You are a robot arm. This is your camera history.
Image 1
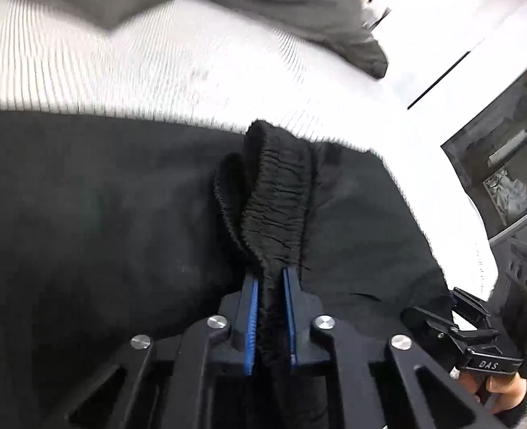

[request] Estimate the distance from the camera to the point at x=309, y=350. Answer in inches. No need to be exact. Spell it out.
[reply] three inches
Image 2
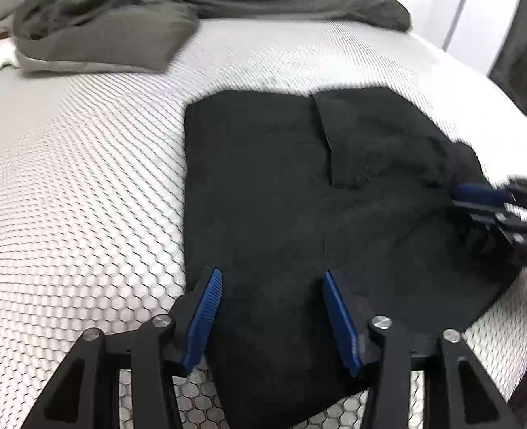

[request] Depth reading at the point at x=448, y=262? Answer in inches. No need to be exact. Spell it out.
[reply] five inches
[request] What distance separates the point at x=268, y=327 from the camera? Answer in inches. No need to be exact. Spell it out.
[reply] five inches
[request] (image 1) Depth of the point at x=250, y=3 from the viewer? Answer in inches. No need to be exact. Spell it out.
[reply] twenty-two inches
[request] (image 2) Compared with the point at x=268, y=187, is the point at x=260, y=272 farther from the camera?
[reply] no
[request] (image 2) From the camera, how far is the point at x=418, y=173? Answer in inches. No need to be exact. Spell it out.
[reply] six inches
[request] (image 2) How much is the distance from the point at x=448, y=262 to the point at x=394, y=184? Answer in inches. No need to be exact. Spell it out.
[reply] three inches
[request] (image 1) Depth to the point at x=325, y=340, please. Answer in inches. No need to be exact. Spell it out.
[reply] three inches
